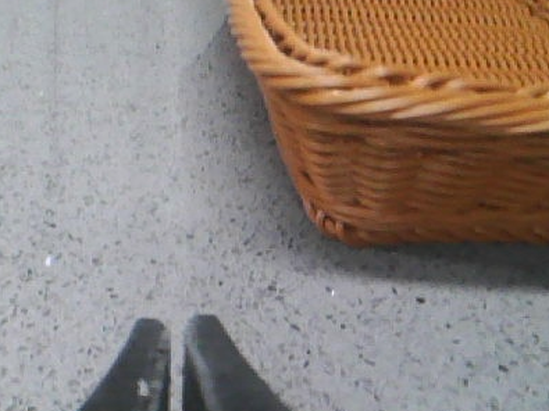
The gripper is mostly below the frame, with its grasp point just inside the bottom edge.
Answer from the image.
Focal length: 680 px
What do the fingertips have to move, sideways, up/down and forward/back, to reach the brown wicker basket @ (430, 40)? -> right by 140 mm, up by 25 mm and forward by 277 mm
